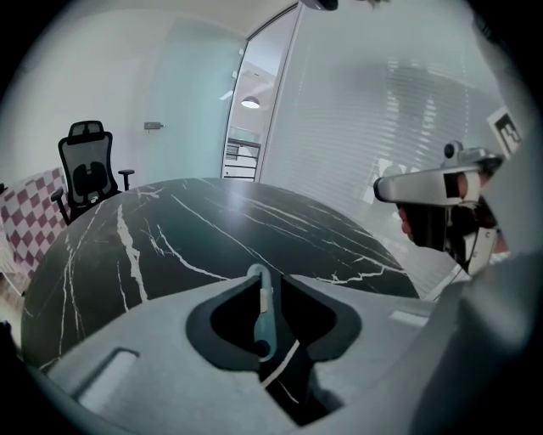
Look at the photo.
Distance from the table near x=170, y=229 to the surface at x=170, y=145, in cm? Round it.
About 145 cm.
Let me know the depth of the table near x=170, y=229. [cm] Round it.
About 20 cm.
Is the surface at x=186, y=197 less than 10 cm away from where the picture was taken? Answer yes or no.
No.
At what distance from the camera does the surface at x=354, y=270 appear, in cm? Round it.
About 21 cm.
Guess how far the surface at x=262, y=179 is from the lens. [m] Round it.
About 0.86 m.
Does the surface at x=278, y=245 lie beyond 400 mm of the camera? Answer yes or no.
No.
